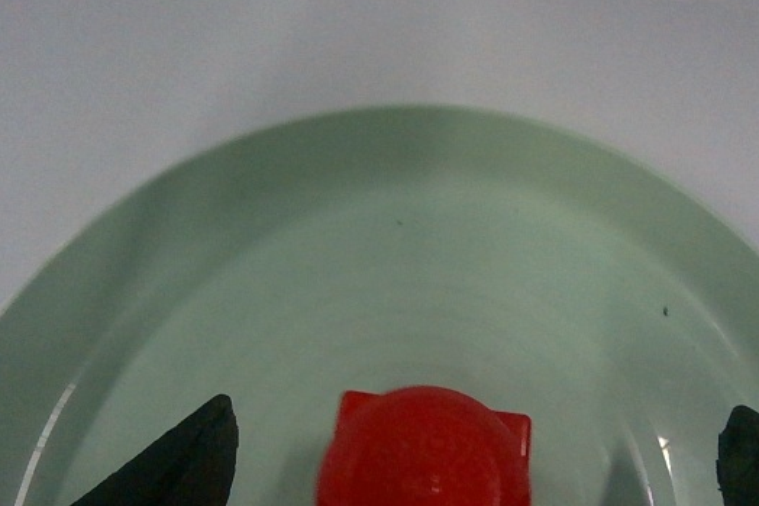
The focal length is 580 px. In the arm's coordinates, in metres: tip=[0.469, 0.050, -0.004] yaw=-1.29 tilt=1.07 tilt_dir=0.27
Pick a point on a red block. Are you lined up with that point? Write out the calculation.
Red block: pixel (423, 492)
Going straight down, the gripper lands at: (477, 412)
Offset right in the picture ≈ -0.010 m
Offset up in the picture ≈ -0.016 m
Picture right, in the arm's axes = (cos(yaw), sin(yaw)) = (cos(-1.29), sin(-1.29)) = (0.277, -0.961)
Picture up, in the arm's axes = (-sin(yaw), cos(yaw)) = (0.961, 0.277)
Move = offset right × picture right + offset up × picture up = -0.010 × (0.277, -0.961) + (-0.016) × (0.961, 0.277) = (-0.018, 0.005) m
Goal = tip + move = (0.469, 0.050) + (-0.018, 0.005) = (0.451, 0.055) m
Length of the move = √((-0.018)² + 0.005²) = 0.019 m
Lined up (within 0.02 m)? 0.019 < 0.02, so yes
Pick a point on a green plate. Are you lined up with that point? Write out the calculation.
Green plate: pixel (478, 253)
Going straight down, the gripper lands at: (477, 412)
Offset right in the picture ≈ 0.004 m
Offset up in the picture ≈ 0.050 m
Picture right, in the arm's axes = (cos(yaw), sin(yaw)) = (cos(-1.29), sin(-1.29)) = (0.277, -0.961)
Picture up, in the arm's axes = (-sin(yaw), cos(yaw)) = (0.961, 0.277)
Move = offset right × picture right + offset up × picture up = 0.004 × (0.277, -0.961) + 0.050 × (0.961, 0.277) = (0.049, 0.010) m
Goal = tip + move = (0.469, 0.050) + (0.049, 0.010) = (0.518, 0.060) m
Length of the move = √(0.049² + 0.010²) = 0.050 m
Lined up (within 0.02 m)? 0.050 ≥ 0.02, so no
